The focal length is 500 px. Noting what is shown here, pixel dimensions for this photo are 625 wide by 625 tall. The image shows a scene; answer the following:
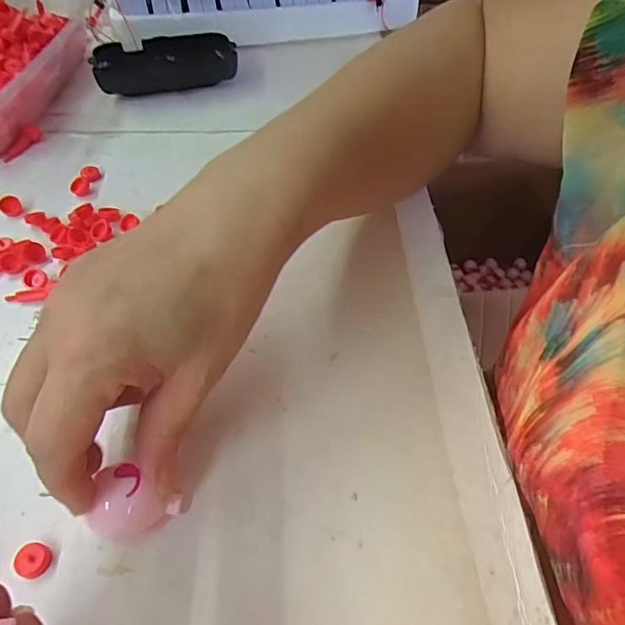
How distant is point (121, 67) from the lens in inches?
16.06

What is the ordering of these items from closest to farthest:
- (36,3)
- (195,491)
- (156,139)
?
(195,491), (156,139), (36,3)

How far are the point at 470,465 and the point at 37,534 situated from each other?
18.4 centimetres

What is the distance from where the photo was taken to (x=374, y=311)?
0.279 m

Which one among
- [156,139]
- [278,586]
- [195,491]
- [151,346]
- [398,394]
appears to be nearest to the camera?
[151,346]

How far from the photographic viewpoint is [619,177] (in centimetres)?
23.1

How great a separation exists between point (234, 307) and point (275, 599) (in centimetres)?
11.1

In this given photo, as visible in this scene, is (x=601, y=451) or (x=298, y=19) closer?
(x=601, y=451)

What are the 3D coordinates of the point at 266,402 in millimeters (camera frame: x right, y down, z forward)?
(-22, 43, 243)

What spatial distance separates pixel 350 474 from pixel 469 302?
0.684 metres

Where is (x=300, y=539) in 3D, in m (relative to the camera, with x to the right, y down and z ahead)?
(-0.005, 0.092, 0.205)

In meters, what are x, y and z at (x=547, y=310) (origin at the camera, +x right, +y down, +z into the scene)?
(0.108, -0.001, 0.233)

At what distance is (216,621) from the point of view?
185mm

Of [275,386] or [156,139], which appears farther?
[156,139]

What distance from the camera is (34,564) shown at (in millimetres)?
194

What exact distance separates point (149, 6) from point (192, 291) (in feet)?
1.208

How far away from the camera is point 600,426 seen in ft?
0.625

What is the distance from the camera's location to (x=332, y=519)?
0.210m

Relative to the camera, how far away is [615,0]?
0.199m

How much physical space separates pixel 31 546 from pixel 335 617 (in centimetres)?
12.1

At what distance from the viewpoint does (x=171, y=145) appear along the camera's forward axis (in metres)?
0.371

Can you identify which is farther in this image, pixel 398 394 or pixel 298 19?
pixel 298 19

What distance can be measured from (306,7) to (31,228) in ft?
1.019
